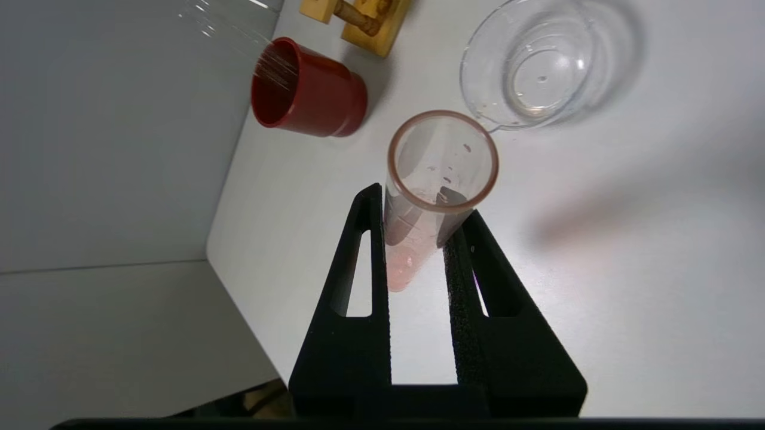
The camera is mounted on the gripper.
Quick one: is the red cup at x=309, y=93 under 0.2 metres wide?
yes

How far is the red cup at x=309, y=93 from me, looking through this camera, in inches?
Approximately 13.3 inches.

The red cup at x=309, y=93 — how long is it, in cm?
About 11.3 centimetres.

